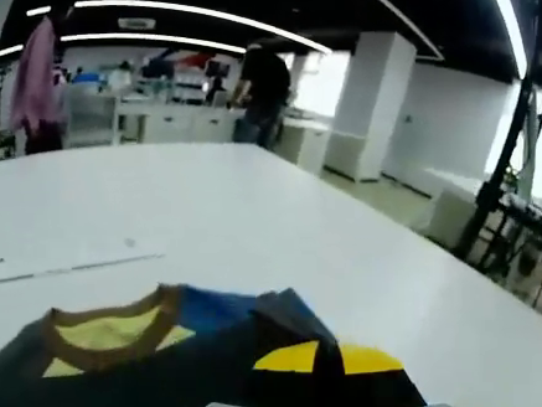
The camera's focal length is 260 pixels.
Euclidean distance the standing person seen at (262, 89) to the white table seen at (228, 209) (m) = 1.86
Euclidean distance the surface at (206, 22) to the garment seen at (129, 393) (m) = 6.13
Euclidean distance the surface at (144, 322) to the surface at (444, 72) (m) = 5.03
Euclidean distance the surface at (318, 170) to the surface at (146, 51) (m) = 4.70
